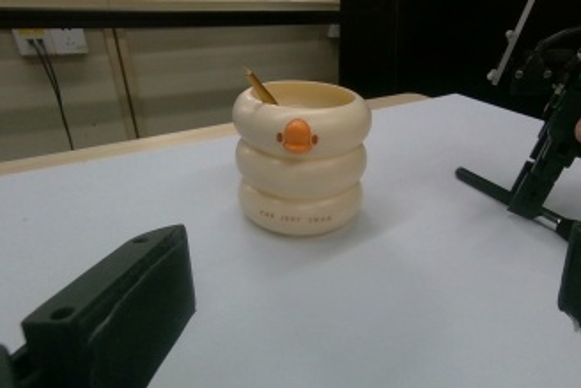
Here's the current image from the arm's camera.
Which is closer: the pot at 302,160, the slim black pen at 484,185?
pot
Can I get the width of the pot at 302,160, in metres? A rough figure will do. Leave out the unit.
0.10
